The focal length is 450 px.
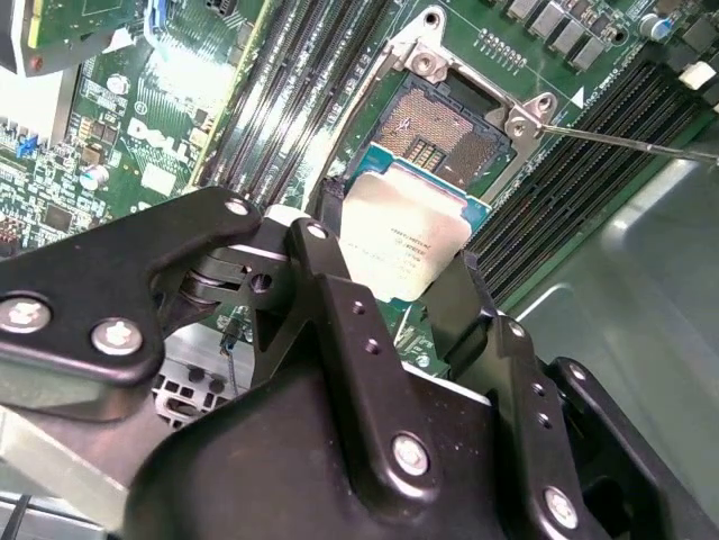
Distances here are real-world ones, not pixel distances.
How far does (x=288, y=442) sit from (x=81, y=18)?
4.82 inches

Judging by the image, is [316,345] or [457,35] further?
[457,35]

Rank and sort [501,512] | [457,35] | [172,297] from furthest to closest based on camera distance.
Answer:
[457,35] > [172,297] > [501,512]

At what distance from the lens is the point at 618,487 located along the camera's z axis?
93 mm

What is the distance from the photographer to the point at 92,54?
0.456ft

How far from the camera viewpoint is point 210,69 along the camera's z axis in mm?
172

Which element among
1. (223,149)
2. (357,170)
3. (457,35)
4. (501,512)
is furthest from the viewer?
(223,149)

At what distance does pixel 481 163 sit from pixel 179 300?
0.14 meters

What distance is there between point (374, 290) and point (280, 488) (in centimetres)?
10.9

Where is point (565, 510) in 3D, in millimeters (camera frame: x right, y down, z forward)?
(32, 38, 69)

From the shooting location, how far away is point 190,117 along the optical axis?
183 mm

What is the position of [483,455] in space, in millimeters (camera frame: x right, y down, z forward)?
(23, 34, 80)

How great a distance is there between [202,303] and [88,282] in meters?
0.04

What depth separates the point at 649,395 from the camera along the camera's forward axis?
156mm

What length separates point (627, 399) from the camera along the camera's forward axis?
0.16 m

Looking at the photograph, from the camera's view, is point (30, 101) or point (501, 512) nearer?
point (501, 512)

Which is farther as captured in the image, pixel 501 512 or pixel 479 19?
pixel 479 19

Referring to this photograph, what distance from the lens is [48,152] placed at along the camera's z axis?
0.632 feet

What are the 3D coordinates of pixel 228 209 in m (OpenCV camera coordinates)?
(-0.030, -0.013, 0.105)

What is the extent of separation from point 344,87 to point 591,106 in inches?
3.91

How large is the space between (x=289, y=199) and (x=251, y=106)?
0.144 feet

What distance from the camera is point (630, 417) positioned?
0.520 feet

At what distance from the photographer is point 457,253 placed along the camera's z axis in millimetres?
155
